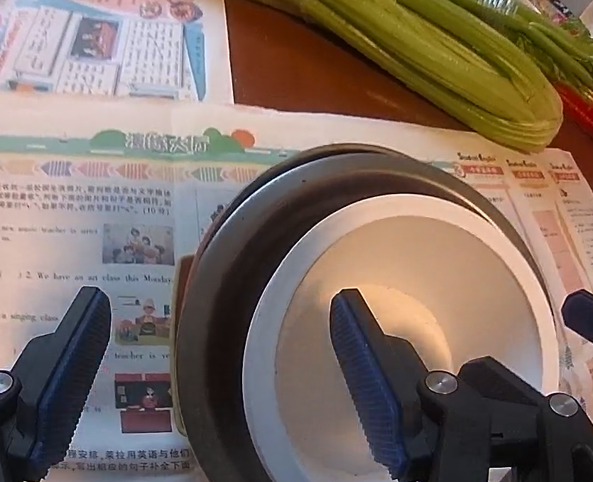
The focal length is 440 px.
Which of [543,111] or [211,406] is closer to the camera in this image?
[211,406]

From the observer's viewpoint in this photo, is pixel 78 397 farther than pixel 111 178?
No

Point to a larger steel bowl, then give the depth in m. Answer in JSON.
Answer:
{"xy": [226, 286], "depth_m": 0.128}

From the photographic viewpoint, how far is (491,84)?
31.0cm

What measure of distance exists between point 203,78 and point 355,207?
18.1 cm

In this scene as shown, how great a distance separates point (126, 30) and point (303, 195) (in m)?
0.217

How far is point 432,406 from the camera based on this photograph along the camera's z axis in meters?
0.081

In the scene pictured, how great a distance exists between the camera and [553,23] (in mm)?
339

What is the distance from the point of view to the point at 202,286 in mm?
126

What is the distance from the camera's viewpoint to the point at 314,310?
5.50 inches

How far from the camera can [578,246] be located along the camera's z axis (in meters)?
0.325

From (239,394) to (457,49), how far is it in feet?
1.023

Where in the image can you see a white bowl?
(406, 329)

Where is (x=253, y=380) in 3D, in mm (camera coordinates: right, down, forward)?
(-10, 36, 109)

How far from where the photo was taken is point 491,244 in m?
0.144

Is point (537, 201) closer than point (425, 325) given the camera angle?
No

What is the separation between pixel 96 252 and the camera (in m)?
0.189

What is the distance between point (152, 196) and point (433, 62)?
232mm

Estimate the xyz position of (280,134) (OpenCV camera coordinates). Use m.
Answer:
(-0.009, -0.065, 0.263)
